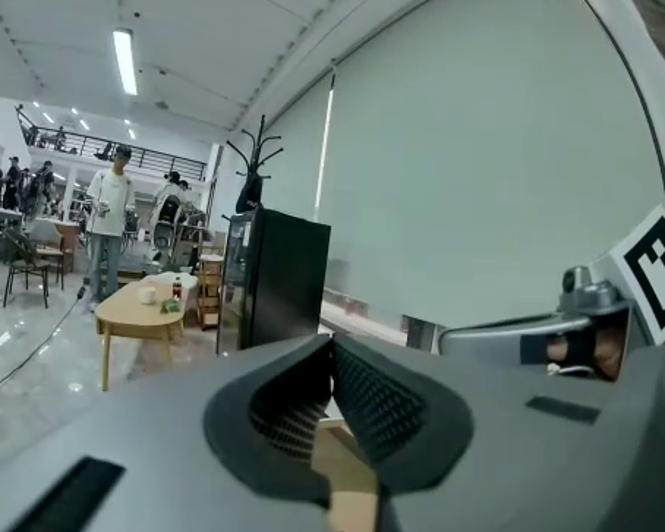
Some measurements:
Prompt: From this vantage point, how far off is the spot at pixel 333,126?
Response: That's 143.4 centimeters.

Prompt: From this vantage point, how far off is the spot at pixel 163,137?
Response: That's 425.4 centimeters.

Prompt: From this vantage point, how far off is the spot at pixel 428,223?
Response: That's 89.3 centimeters.

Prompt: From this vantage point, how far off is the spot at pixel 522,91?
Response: That's 51.7 centimeters.

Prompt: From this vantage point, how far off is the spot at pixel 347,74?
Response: That's 131.0 centimeters.

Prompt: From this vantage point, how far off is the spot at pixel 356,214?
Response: That's 123.4 centimeters.

